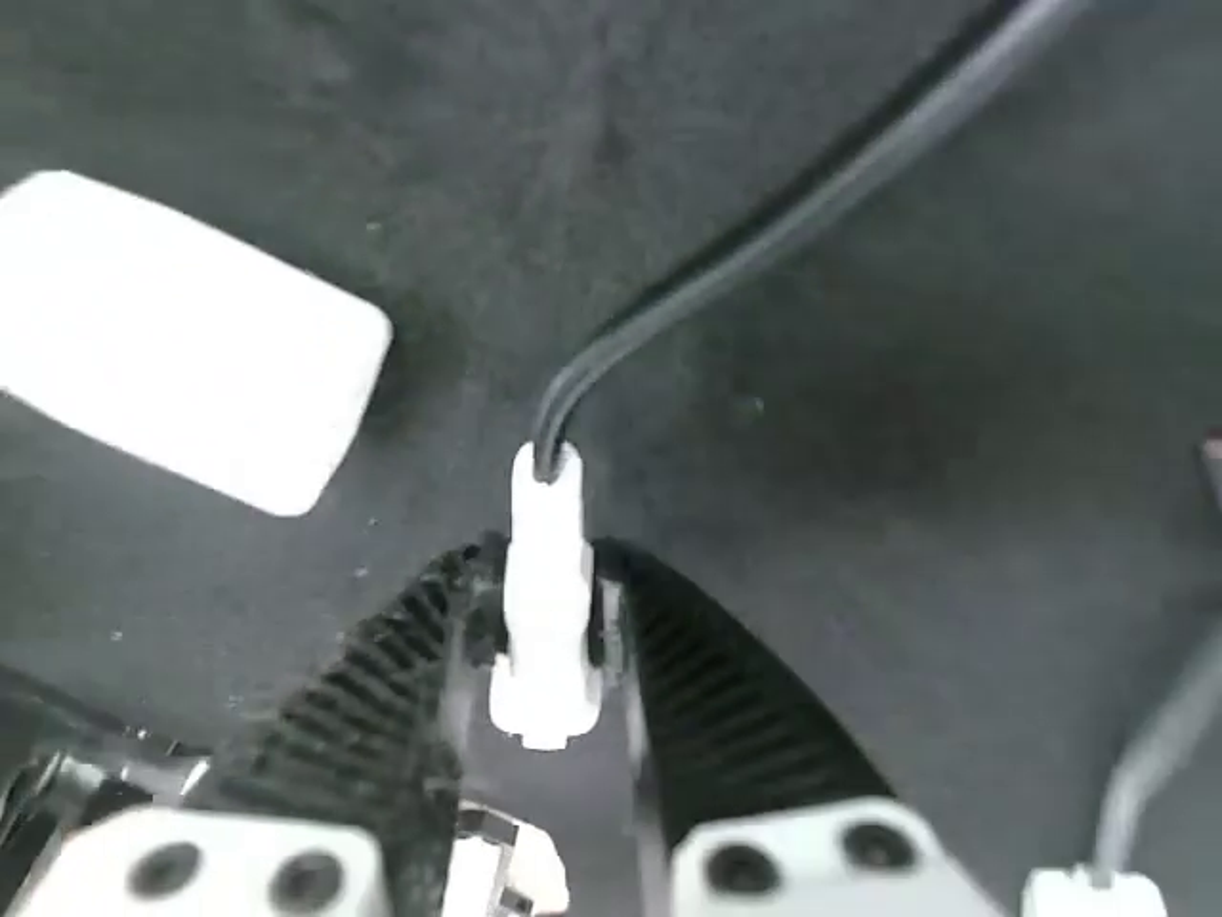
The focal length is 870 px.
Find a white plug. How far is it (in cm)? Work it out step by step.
Pixel: (545, 698)
Edges: (545, 484), (545, 749)
Size in pixels = 749 - 484 = 265 px
Real size: about 4.0 cm
Distance from the camera = focal length * real size / size in pixels = 870 * 4.0 / 265 = 13.1 cm
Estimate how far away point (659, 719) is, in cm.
9.6
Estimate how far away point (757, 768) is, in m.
0.088
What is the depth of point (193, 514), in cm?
17.8
